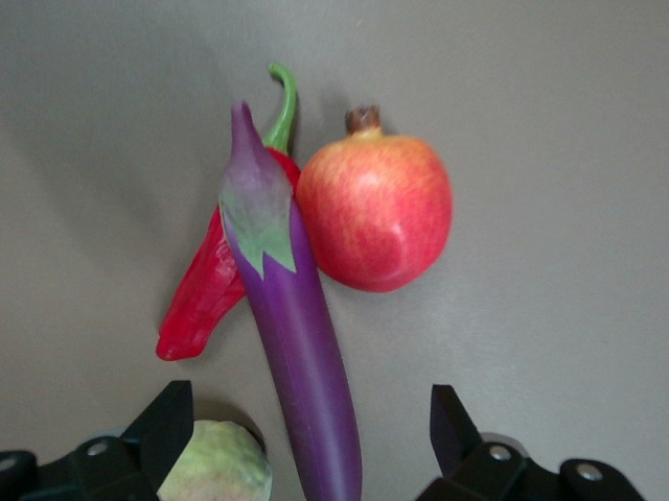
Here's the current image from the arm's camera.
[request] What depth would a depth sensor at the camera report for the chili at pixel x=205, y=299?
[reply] 21.1cm
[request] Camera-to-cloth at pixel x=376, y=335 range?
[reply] not in the image
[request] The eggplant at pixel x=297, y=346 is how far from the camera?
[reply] 18.8cm
